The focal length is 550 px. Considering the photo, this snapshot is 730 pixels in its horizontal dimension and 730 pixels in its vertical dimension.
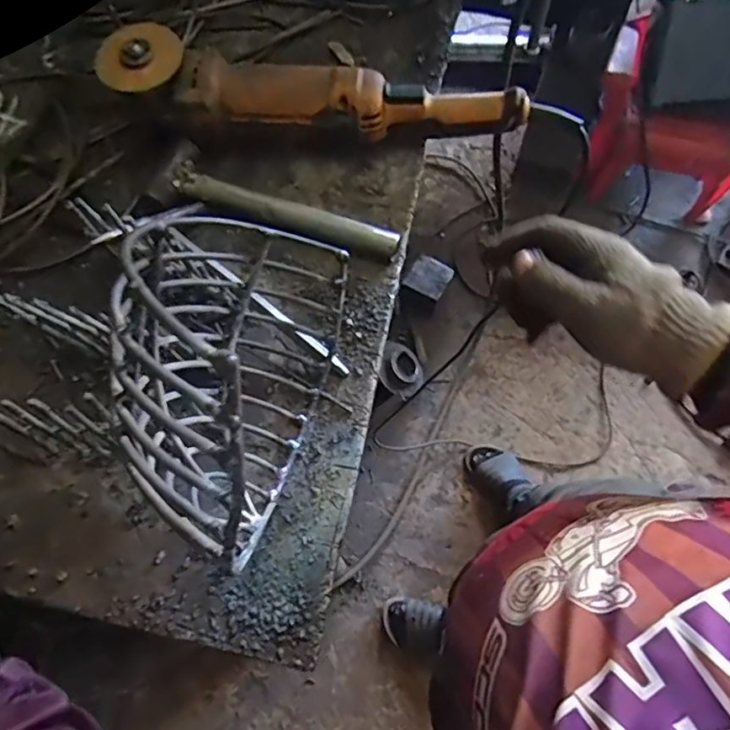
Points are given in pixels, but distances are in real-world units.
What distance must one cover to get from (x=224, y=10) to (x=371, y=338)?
0.419 metres

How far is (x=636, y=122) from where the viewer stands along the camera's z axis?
1337mm

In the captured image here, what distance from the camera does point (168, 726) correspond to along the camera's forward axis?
1162 mm

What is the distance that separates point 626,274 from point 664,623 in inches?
7.80

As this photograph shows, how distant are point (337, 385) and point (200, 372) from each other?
0.112 meters

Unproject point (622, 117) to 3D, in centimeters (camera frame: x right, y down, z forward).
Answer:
(62.4, -60.0, 136.1)

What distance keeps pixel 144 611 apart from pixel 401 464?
3.104 feet

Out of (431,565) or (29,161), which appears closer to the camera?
(29,161)

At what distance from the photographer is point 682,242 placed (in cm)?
150.6

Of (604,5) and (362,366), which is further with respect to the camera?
(604,5)

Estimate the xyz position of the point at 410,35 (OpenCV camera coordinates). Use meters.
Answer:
(0.047, -0.344, 0.583)

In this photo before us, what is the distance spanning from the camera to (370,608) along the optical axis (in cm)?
121.7

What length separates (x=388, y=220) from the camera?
51.6 cm

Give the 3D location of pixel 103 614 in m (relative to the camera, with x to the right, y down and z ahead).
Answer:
(-0.191, 0.182, 0.400)

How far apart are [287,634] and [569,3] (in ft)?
4.827

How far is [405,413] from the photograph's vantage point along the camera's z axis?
135.5 cm

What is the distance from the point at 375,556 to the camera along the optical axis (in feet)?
4.105

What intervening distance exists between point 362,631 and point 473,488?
0.403m

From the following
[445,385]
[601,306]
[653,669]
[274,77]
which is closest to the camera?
[653,669]

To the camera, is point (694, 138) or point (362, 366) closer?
point (362, 366)

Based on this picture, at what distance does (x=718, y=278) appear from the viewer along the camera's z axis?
4.756 feet

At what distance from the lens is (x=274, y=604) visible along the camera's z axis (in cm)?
39.5

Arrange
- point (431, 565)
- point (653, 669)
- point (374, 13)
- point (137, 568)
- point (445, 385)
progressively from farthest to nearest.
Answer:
1. point (445, 385)
2. point (431, 565)
3. point (374, 13)
4. point (137, 568)
5. point (653, 669)
